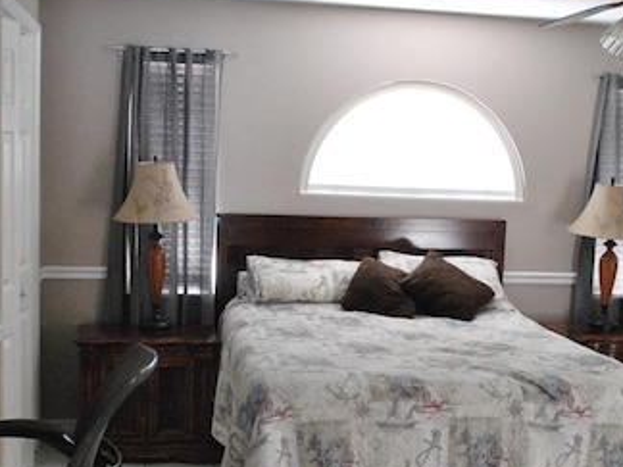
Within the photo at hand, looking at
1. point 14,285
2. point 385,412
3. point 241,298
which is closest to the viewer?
point 385,412

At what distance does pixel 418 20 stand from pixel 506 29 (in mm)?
535

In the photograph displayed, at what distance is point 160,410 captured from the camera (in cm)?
447

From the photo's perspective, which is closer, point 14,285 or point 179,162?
point 14,285

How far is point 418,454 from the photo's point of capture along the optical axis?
3.09m

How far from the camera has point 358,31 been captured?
5.08 m

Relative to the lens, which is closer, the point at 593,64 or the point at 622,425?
the point at 622,425

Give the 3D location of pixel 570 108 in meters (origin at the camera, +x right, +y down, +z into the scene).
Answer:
(1.54, -0.74, 5.33)

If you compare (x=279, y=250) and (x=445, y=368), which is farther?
(x=279, y=250)

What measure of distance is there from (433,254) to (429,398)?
1.84 metres

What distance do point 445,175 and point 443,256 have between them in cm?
52

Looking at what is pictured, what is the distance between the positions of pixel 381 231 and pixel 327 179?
442mm

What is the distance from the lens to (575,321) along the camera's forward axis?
539 cm

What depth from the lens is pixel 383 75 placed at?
16.8 ft

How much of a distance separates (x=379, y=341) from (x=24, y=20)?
211cm

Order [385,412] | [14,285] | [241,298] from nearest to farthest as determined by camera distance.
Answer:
[385,412] < [14,285] < [241,298]

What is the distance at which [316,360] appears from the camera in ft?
11.2

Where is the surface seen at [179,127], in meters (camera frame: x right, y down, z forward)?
(-0.71, -0.57, 4.86)

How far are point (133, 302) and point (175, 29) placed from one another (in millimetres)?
1493

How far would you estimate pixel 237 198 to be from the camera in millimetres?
5048

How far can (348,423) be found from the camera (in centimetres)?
305

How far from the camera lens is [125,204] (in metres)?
4.59

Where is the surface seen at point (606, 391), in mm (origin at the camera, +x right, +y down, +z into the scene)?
(1089, 582, 3239)
